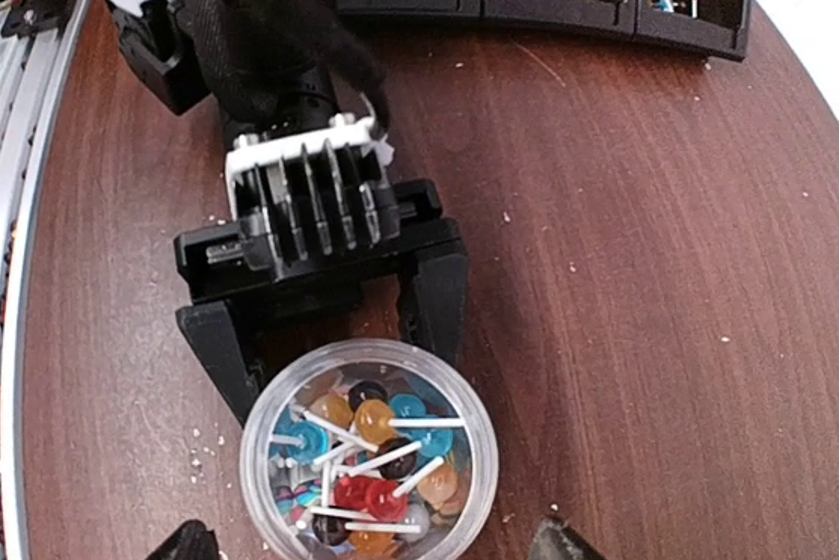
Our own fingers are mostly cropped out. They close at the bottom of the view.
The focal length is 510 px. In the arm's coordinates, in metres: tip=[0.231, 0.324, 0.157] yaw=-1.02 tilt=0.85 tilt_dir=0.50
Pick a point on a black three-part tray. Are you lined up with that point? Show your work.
Black three-part tray: pixel (605, 2)
Where the gripper would land, going straight down: (360, 528)
Offset right in the picture ≈ 0.181 m
Offset up in the picture ≈ 0.316 m
Picture right, in the arm's axes = (cos(yaw), sin(yaw)) = (cos(-1.02), sin(-1.02)) = (0.523, -0.852)
Picture up, in the arm's axes = (-sin(yaw), cos(yaw)) = (0.852, 0.523)
Move = offset right × picture right + offset up × picture up = 0.181 × (0.523, -0.852) + 0.316 × (0.852, 0.523) = (0.364, 0.011) m
New position = tip + move = (0.231, 0.324) + (0.364, 0.011) = (0.595, 0.335) m
Length of the move = √(0.364² + 0.011²) = 0.364 m
Lined up (within 0.02 m)? 0.364 ≥ 0.02, so no
